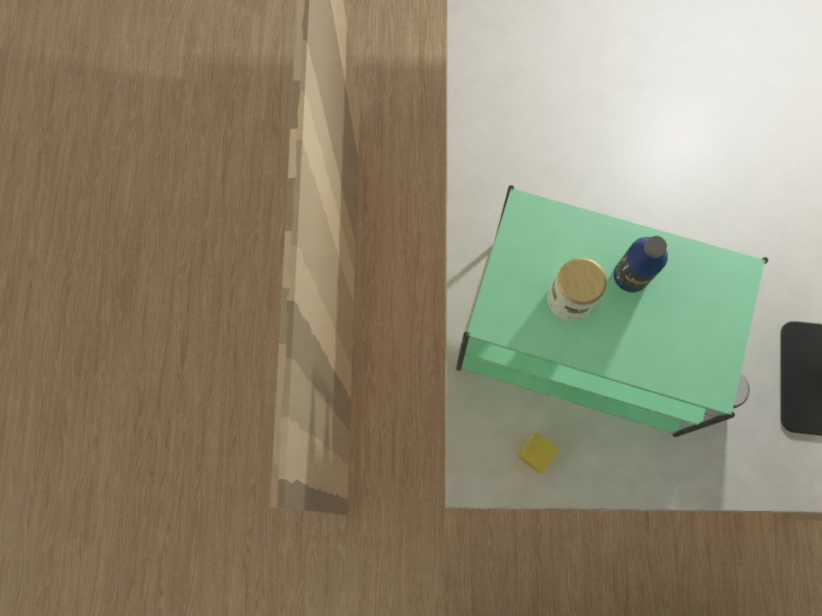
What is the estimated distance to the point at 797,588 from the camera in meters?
2.12

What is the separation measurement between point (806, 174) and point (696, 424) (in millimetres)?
640

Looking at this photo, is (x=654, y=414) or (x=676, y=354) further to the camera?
(x=654, y=414)

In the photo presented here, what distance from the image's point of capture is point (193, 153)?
245.0cm

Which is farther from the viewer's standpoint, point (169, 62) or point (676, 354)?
point (169, 62)

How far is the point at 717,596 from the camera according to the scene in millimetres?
2122

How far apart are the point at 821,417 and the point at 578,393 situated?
464mm

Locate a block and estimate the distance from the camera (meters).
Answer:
[538, 453], 1.537 meters

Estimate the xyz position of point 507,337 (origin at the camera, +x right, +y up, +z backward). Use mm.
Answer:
(155, -48, -1340)

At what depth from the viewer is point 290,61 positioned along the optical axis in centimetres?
252.3

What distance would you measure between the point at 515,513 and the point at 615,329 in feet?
3.22

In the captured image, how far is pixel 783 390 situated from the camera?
63.11 inches

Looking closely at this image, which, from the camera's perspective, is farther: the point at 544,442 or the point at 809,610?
the point at 809,610

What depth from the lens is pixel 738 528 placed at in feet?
7.10

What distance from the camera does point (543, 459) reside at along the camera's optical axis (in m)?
1.53

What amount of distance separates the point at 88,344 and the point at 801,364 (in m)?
1.79

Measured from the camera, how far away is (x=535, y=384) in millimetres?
1608

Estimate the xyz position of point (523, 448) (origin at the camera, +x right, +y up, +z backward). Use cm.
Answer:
(21.1, -26.3, -155.5)
